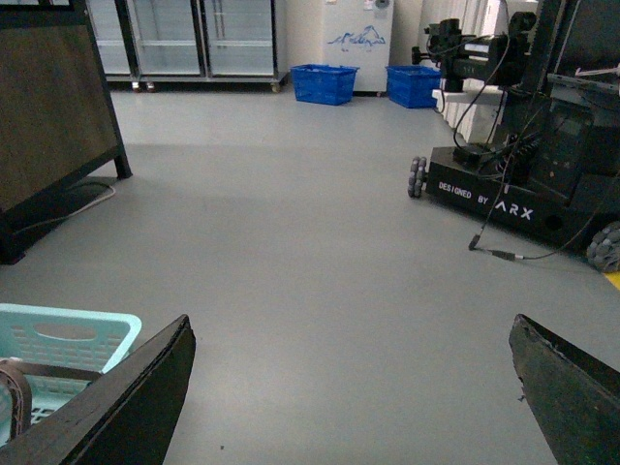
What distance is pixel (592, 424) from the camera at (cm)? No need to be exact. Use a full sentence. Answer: From the viewpoint of this photo, pixel (592, 424) is 7 centimetres away.
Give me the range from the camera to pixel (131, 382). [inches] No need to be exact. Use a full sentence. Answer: The camera is separated from pixel (131, 382) by 3 inches.
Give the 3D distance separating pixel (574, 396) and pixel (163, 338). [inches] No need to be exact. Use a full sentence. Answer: In the real scene, pixel (574, 396) and pixel (163, 338) are separated by 3 inches, point to point.
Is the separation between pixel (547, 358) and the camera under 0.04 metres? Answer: no
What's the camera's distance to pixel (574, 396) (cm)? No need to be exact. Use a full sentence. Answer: In this image, the depth of pixel (574, 396) is roughly 8 centimetres.
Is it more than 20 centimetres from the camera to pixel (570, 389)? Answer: no
